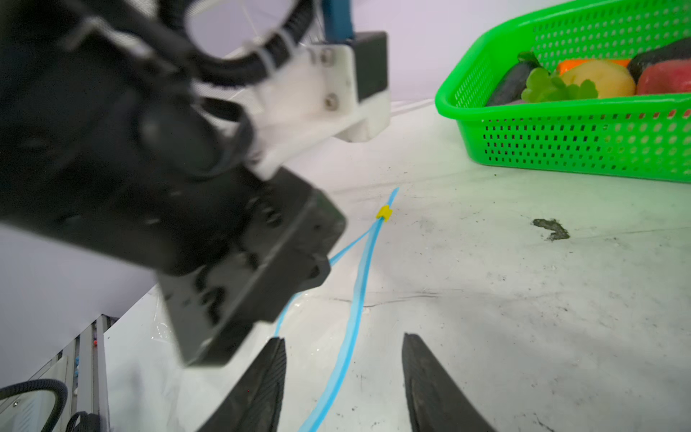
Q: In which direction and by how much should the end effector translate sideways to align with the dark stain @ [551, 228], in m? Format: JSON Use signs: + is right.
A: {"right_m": 0.21}
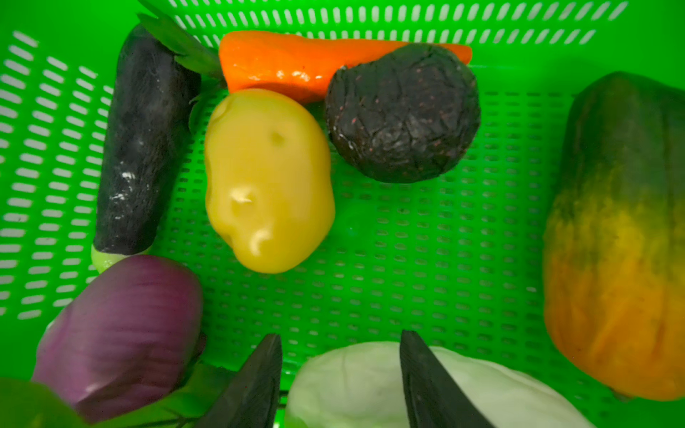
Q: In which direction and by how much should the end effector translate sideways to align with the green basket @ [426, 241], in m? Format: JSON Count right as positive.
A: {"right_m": 0.05}
